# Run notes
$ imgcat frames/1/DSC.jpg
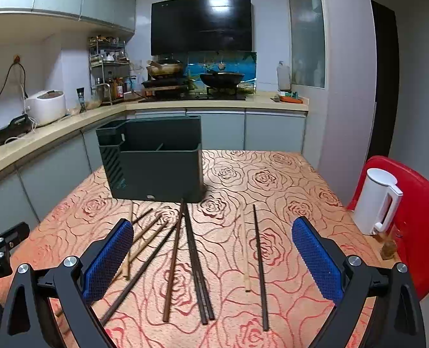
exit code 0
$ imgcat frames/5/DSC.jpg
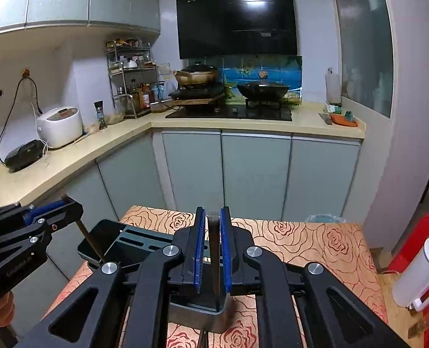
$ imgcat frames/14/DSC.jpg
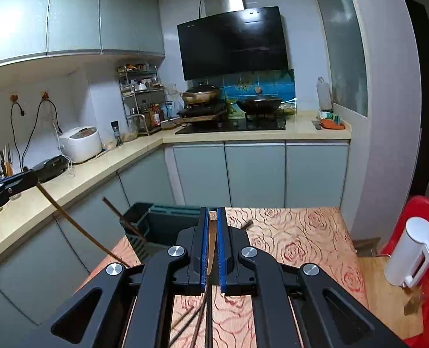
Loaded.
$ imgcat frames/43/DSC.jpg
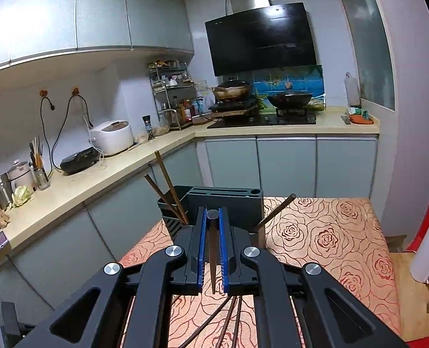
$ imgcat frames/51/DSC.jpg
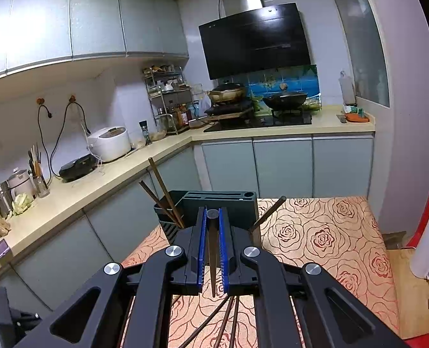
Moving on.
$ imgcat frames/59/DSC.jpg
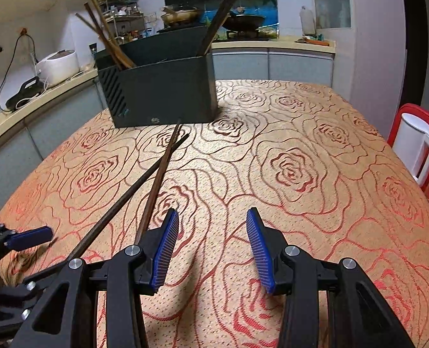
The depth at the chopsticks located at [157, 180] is 219 mm.
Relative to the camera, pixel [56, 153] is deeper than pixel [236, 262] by 181 mm.
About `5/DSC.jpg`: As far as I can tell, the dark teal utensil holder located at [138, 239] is 237 mm from the camera.
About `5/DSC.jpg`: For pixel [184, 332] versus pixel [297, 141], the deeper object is pixel [297, 141].
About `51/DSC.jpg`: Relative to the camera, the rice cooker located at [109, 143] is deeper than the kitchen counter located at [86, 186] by 281 mm.
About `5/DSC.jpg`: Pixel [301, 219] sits 1115 mm from the camera.
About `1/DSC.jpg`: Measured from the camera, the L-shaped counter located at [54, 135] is 635 mm away.
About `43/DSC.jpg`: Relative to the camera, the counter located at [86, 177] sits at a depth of 863 mm.
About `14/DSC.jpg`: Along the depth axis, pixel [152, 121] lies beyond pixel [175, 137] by 249 mm.
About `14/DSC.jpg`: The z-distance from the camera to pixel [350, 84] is 810 mm.
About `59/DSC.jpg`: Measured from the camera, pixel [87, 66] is 972 mm away.
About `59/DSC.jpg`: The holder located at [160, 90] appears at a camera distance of 297 mm.
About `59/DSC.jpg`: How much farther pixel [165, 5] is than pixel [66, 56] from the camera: 369 mm.
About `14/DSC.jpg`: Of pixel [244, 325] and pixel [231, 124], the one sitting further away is pixel [231, 124].
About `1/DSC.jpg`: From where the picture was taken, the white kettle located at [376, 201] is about 506 mm away.
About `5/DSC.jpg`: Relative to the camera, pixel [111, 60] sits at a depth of 1086 mm.
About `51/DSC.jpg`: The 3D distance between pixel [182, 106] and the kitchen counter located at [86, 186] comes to 1127 mm.
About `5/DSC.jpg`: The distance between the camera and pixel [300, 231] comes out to 433 mm.
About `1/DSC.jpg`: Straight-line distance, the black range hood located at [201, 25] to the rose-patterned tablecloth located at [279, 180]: 1457 mm.
